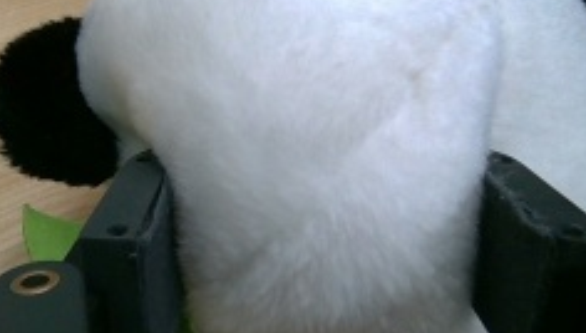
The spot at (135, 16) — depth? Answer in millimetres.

101 mm.

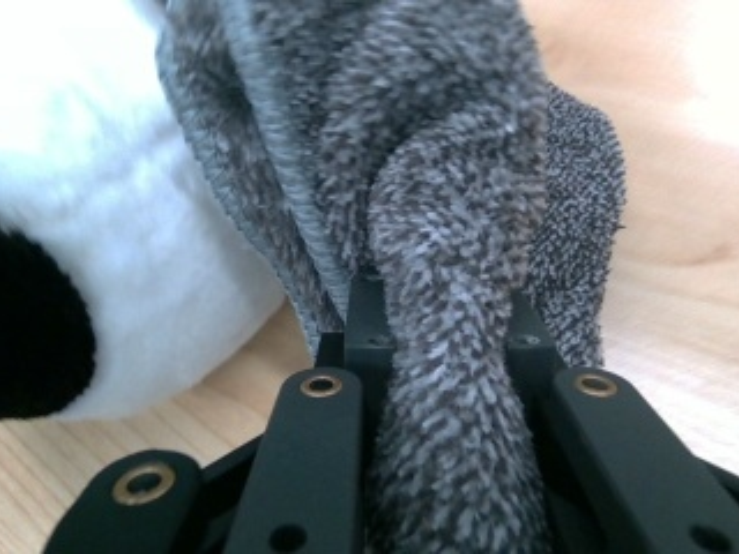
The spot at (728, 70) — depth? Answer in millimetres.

170 mm.

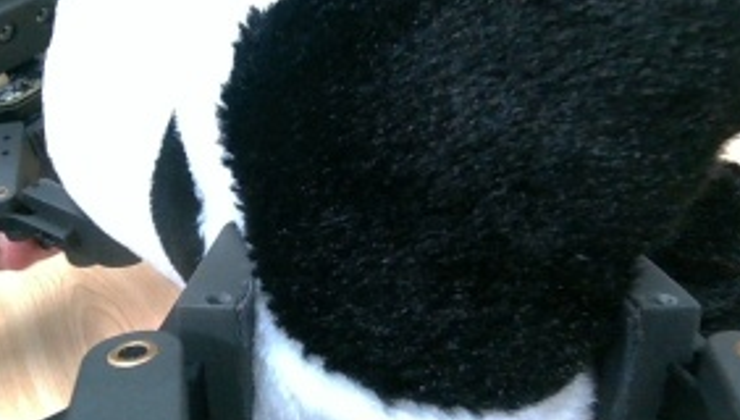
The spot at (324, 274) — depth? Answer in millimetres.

74 mm.

